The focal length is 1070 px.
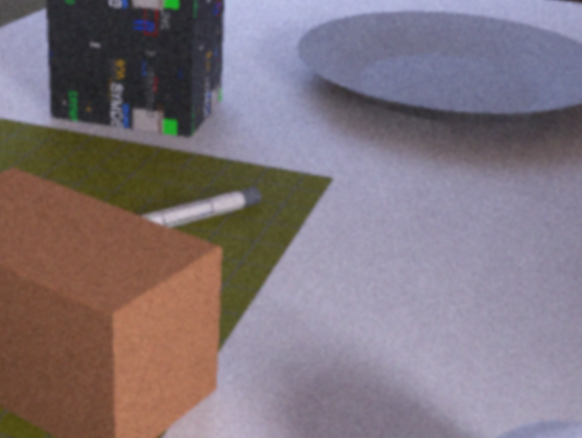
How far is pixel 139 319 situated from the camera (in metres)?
0.371

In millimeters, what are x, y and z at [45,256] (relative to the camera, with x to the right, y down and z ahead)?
(-90, 14, 388)

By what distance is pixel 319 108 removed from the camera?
71.9 centimetres

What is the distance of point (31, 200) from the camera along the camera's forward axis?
42.7cm

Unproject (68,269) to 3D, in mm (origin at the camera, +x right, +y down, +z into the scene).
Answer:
(-80, 18, 381)

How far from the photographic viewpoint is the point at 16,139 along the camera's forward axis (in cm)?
64.5

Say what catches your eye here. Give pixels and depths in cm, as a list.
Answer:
- plate (456,64): 80.3 cm

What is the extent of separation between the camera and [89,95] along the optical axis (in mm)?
664

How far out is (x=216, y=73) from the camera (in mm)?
697

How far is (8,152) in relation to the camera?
627mm

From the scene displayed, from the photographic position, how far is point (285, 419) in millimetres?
421
